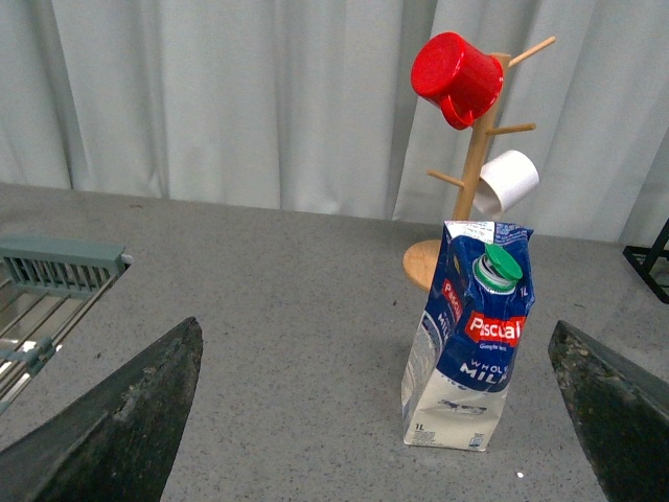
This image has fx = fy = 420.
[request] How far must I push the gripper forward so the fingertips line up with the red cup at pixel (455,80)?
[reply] 34.9 centimetres
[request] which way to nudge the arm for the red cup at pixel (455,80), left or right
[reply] right
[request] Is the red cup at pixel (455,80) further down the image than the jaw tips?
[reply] no
